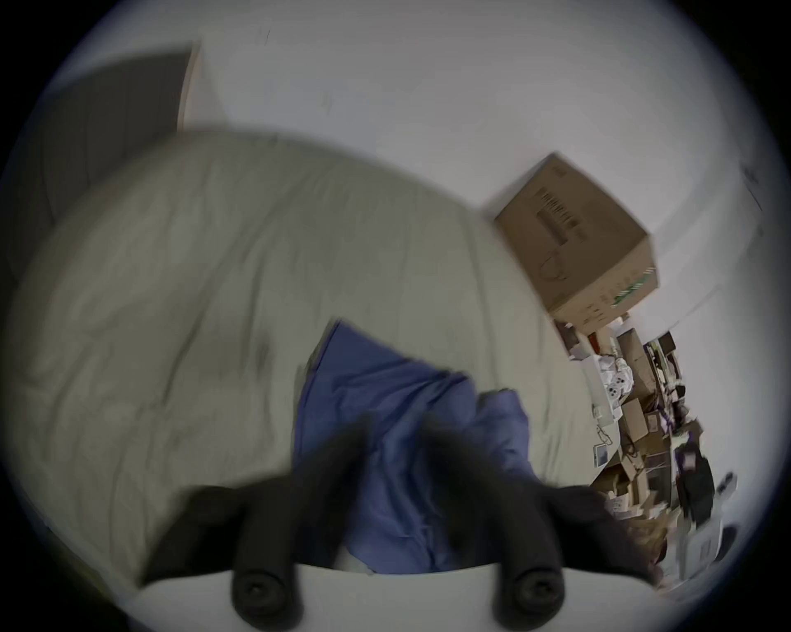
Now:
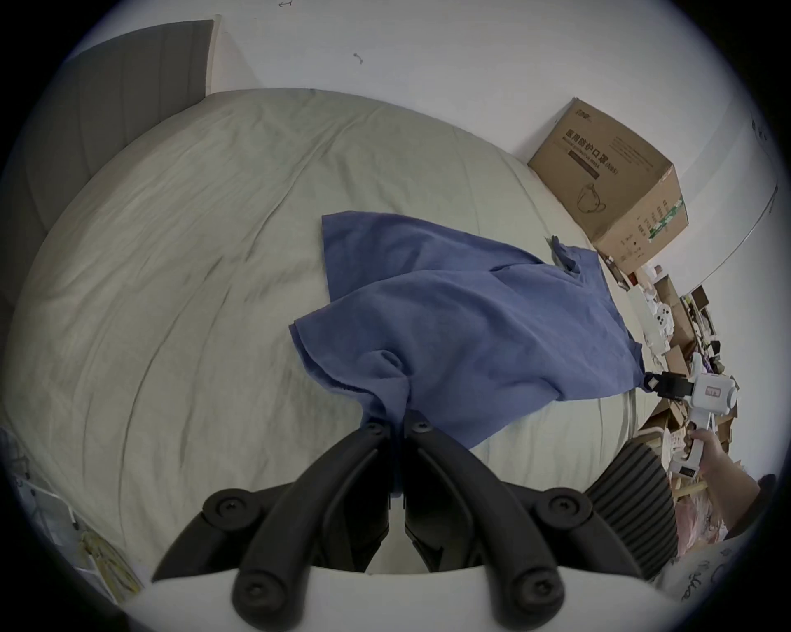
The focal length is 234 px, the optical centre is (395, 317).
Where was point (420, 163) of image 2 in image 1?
[351, 257]
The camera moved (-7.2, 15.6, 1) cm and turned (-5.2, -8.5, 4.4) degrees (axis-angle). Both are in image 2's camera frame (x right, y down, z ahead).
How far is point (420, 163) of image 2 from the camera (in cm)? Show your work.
Match in image 1: (351, 257)
Lens distortion: too large to triangulate
Depth by eye ≈ 37.7 cm
